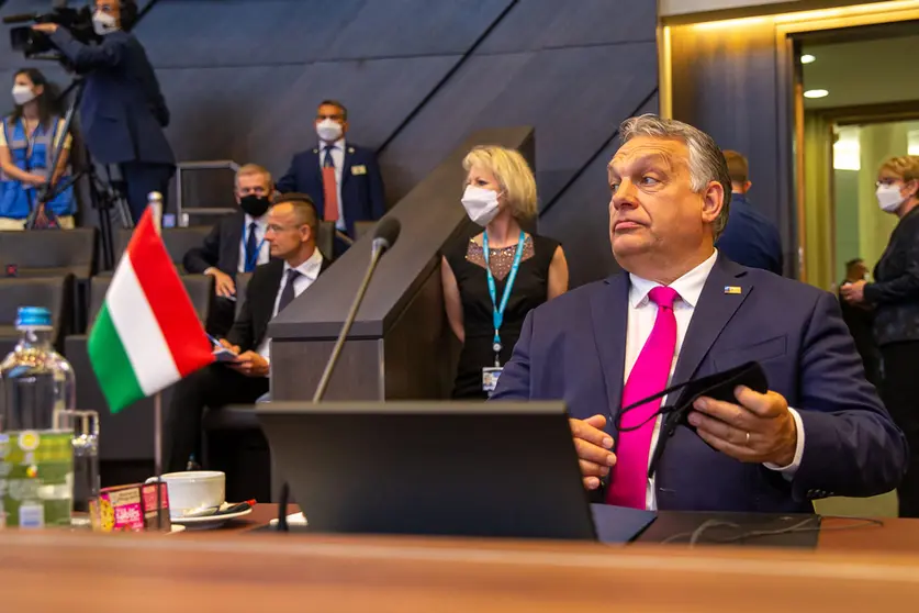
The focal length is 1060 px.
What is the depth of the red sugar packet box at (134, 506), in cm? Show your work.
Opposite edges: (89, 506), (168, 506)
Actual size: about 10.9 cm
Size in the image = 168 - 89 = 79 px
Distance from the camera = focal length * actual size / size in the image = 1060 * 10.9 / 79 = 146.3 cm
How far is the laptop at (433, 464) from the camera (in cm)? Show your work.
Opposite edges: (302, 513), (656, 513)
Actual size: about 35.3 cm
Size in the image = 656 - 302 = 354 px
Distance from the camera = focal length * actual size / size in the image = 1060 * 35.3 / 354 = 105.7 cm
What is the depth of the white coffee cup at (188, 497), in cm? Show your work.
Opposite edges: (160, 479), (225, 479)
Actual size: about 10.2 cm
Size in the image = 225 - 160 = 65 px
Distance from the camera = focal length * actual size / size in the image = 1060 * 10.2 / 65 = 166.3 cm
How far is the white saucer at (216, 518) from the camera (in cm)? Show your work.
Opposite edges: (173, 525), (251, 509)
Actual size: about 12.0 cm
Size in the image = sqrt((251 - 173)^2 + (525 - 509)^2) = 80 px
Distance from the camera = focal length * actual size / size in the image = 1060 * 12.0 / 80 = 159.0 cm
